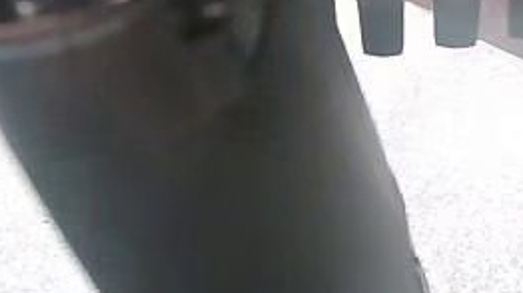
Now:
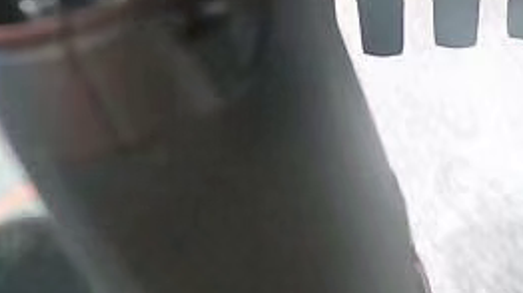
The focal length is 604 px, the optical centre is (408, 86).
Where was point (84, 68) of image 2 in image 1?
on the gripper
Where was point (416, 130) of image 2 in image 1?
out of view
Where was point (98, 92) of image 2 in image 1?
on the gripper
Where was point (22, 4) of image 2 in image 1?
on the gripper
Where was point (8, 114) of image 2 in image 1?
on the gripper
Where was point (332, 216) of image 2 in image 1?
on the gripper
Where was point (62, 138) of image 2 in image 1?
on the gripper
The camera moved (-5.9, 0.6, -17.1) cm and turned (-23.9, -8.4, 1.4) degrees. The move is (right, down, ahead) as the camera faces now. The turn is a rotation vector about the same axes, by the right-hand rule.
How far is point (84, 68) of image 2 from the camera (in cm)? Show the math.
Same point in image 1: it moves with the camera, so can't triangulate
Depth by eye ~ 5.5 cm
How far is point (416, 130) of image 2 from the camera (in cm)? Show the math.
Same point in image 1: out of view, so can't triangulate
Depth by eye ~ 66.7 cm
